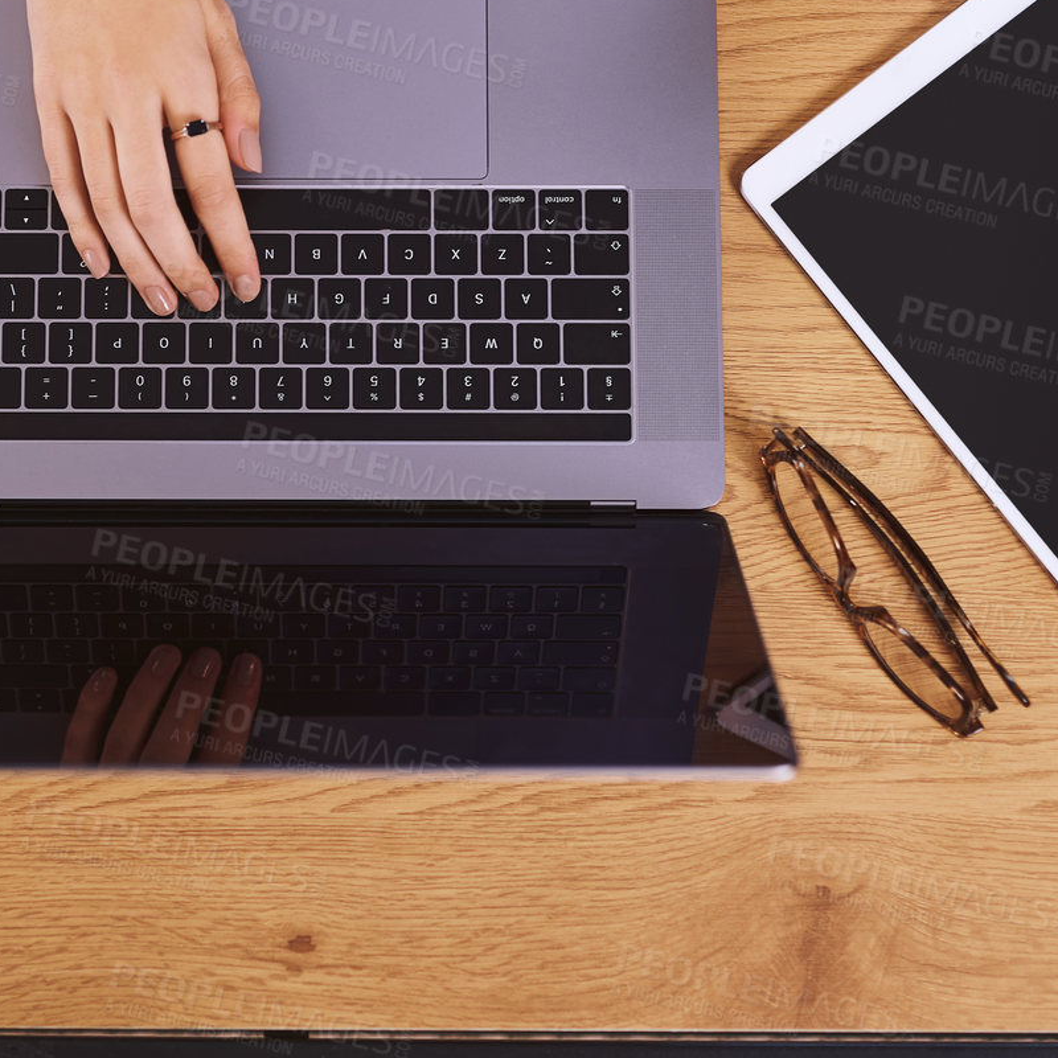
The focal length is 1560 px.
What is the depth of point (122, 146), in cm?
62.0
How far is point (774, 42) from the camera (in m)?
0.652
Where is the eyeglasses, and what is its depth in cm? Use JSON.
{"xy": [885, 561], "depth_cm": 62.8}
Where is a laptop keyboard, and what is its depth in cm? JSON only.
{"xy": [312, 322], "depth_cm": 62.0}
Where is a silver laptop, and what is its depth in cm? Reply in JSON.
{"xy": [368, 228], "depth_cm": 62.5}
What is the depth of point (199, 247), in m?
0.633
